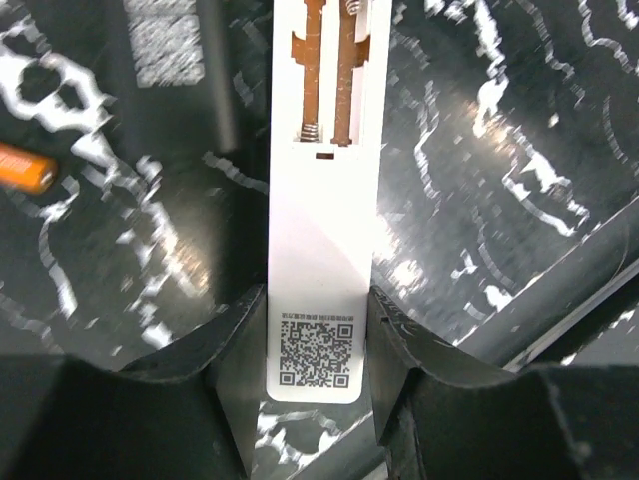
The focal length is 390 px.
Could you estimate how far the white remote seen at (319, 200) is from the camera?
The white remote seen at (319, 200) appears at a camera distance of 12.5 cm.
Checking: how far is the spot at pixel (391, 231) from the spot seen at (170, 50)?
The segment joining the spot at pixel (391, 231) and the spot seen at (170, 50) has a length of 10.1 cm.
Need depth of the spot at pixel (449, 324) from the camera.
The spot at pixel (449, 324) has a depth from the camera of 17.1 cm.
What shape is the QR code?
Square
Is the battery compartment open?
Yes, the battery compartment is open.
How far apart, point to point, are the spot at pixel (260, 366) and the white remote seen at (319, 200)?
From the spot at pixel (260, 366) to the white remote seen at (319, 200) it is 5.4 cm.
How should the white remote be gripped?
Gently, by its long sides
